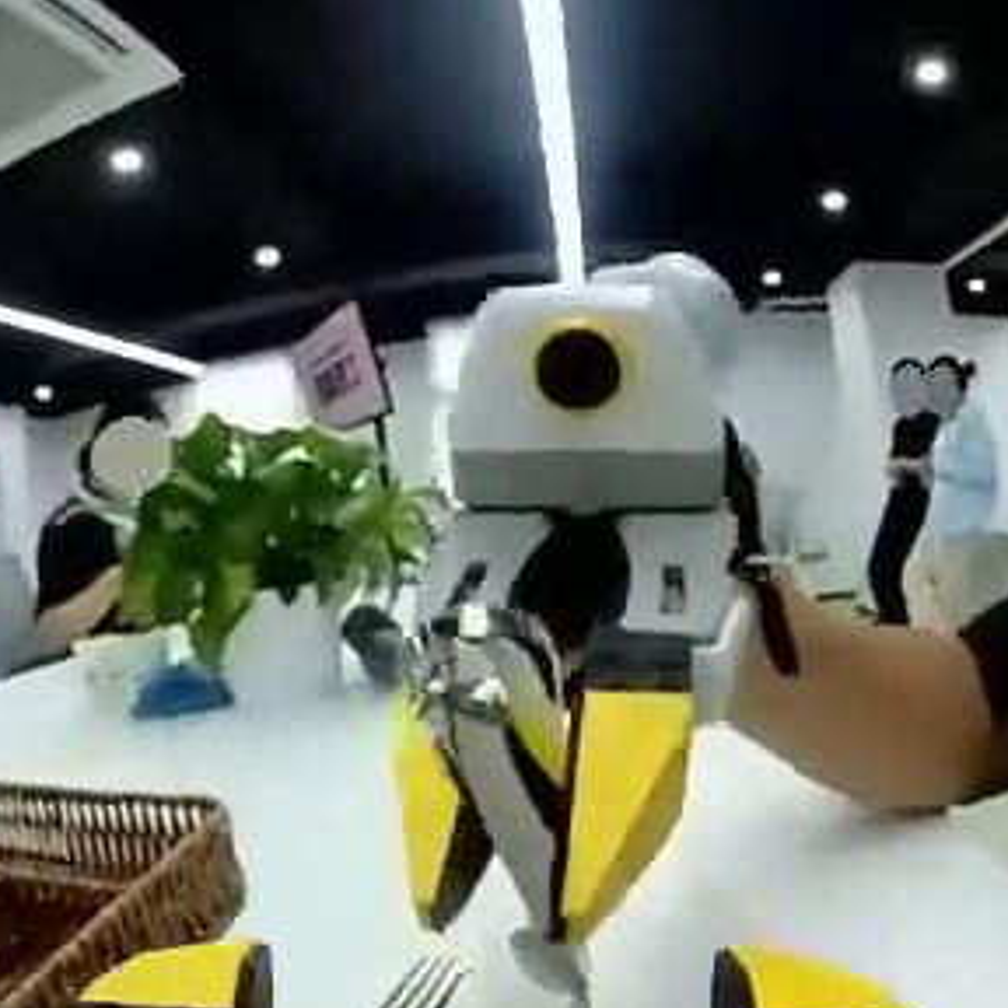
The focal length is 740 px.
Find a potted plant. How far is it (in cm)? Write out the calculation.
Pixel: (267, 526)
Opposite edges: (195, 653), (340, 439)
Apparent size = √((340 − 195)² + (653 − 439)²) = 258 px
True size ≈ 25.8 cm
Depth = focal length × true size / apparent size = 740 × 25.8 / 258 = 74.0 cm
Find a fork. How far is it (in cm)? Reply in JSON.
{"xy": [432, 981], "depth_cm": 26.1}
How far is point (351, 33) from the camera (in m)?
1.978
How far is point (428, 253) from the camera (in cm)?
411.6
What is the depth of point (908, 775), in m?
0.329
